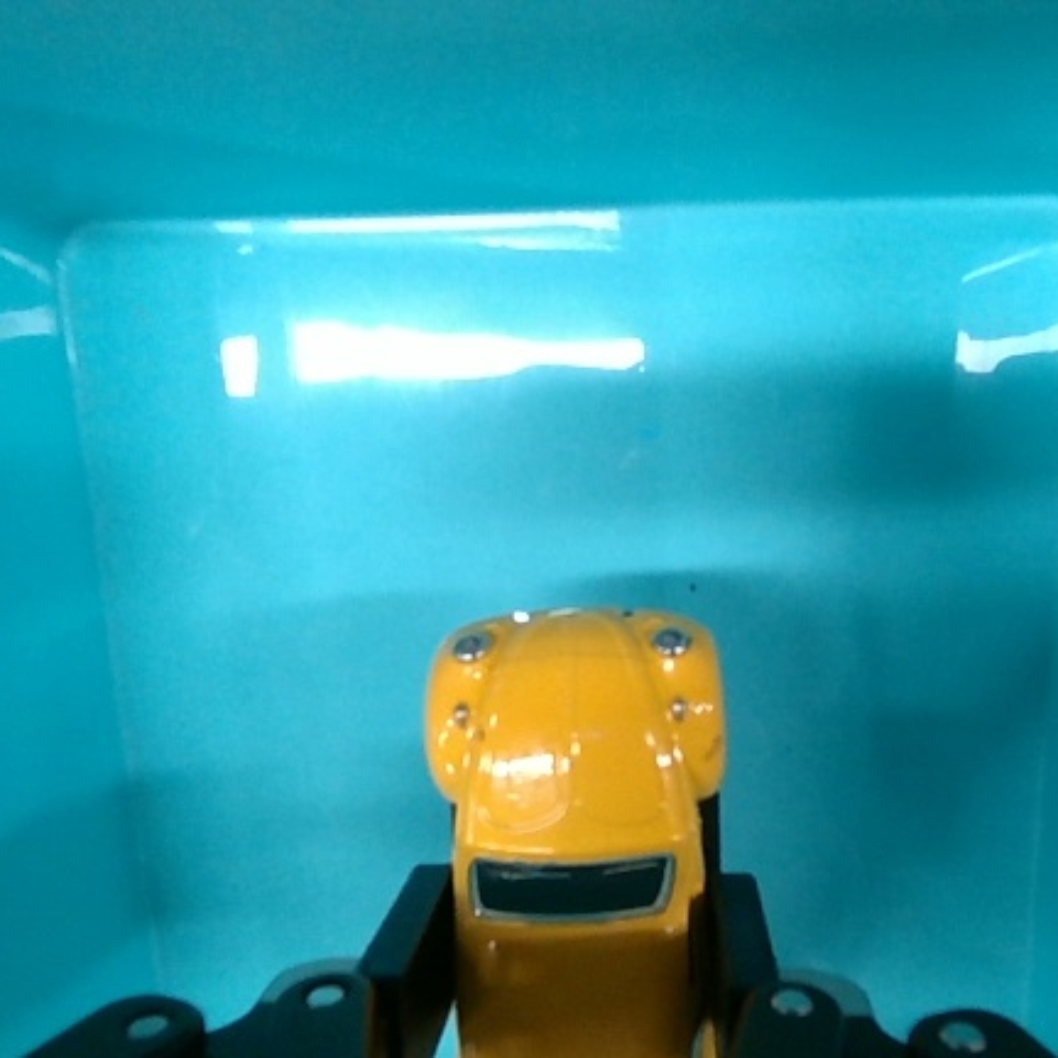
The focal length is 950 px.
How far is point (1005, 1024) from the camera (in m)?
0.113
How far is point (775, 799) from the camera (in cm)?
22.6
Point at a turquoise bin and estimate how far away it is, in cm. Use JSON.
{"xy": [953, 348], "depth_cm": 20.5}
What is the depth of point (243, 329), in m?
0.206
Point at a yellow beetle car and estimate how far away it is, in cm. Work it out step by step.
Location: (576, 721)
Opposite edges: (456, 892), (701, 892)
Apparent size = 701 - 456 = 245 px
True size ~ 3.5 cm
Distance = focal length * true size / apparent size = 950 * 3.5 / 245 = 13.6 cm
